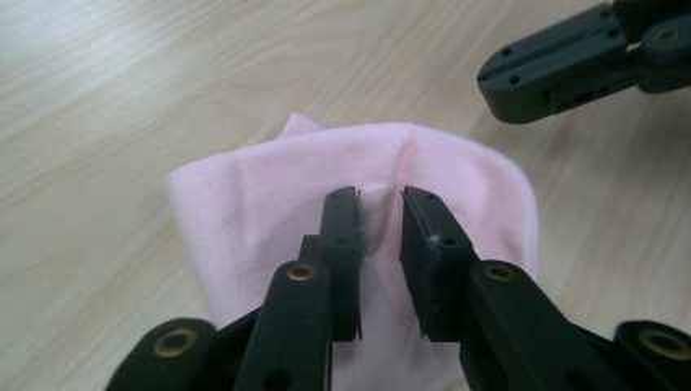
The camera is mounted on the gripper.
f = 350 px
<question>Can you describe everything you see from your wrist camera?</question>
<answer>My two black gripper fingers come in from the bottom of the view, over a folded piece of pale pink fabric. The fabric lies on a light surface with a wood grain, and part of another black robotic gripper or arm shows at the upper right.</answer>
<question>Depth reading at the spot at [271, 209]?</question>
<answer>about 3.7 inches</answer>
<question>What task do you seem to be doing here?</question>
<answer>I seem to be handling a piece of pink fabric, perhaps folding it or picking it up.</answer>
<question>Check: the folded pink cloth at [269, 196] nearer than 1.9 inches to camera?</question>
<answer>no</answer>
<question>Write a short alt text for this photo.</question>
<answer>Black robot gripper fingers reach over a folded piece of pale pink fabric on a light wood-grain surface.</answer>
<question>What depth does the camera see the spot at [136, 82] at?</question>
<answer>about 5.6 inches</answer>
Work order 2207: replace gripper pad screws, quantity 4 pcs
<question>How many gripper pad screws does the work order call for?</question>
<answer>The work order calls for 4 gripper pad screws.</answer>
